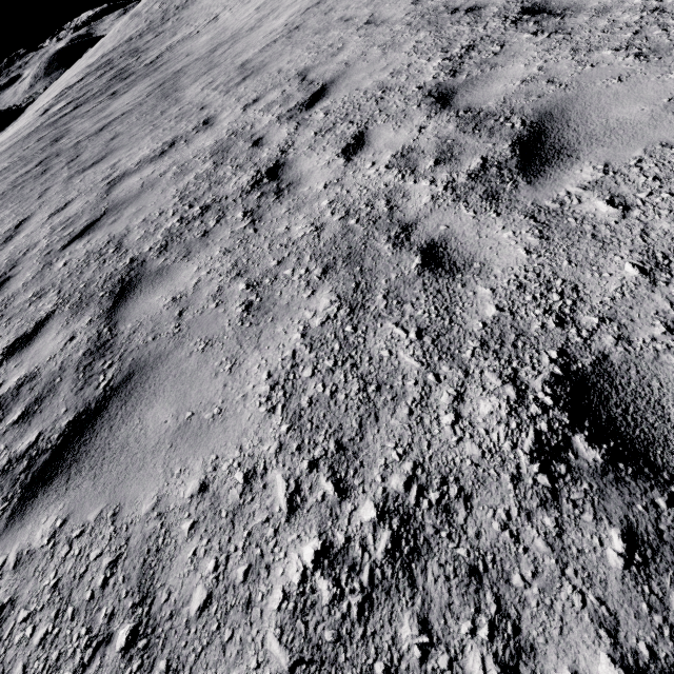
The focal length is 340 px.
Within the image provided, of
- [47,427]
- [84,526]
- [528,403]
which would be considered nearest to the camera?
[528,403]

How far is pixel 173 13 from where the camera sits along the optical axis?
107 feet

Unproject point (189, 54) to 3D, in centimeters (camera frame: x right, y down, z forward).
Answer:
(-672, -1285, 1531)

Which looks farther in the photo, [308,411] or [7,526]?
[7,526]

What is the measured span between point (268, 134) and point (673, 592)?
608cm

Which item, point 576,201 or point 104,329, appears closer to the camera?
point 576,201

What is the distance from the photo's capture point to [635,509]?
1.22 meters

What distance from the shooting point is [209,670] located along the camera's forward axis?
51.3 inches

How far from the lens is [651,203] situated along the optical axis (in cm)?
202

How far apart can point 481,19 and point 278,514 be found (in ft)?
22.8

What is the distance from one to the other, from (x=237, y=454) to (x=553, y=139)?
3310 millimetres

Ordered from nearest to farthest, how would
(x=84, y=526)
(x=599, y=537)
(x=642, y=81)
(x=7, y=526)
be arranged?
(x=599, y=537), (x=84, y=526), (x=7, y=526), (x=642, y=81)

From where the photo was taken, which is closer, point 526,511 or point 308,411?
point 526,511

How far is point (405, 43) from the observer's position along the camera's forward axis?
18.1 feet

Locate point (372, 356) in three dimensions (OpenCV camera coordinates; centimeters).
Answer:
(21, 12, 200)

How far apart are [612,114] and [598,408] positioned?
2.59 meters

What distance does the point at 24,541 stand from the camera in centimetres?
192

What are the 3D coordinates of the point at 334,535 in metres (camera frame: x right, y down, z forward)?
(-0.01, 0.86, 1.46)

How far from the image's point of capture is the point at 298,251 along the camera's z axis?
2.95 meters

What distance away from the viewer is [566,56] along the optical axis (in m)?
3.46

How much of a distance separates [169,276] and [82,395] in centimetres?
134

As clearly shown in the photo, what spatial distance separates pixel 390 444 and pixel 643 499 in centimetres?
96

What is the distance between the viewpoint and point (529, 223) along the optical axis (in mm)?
2254
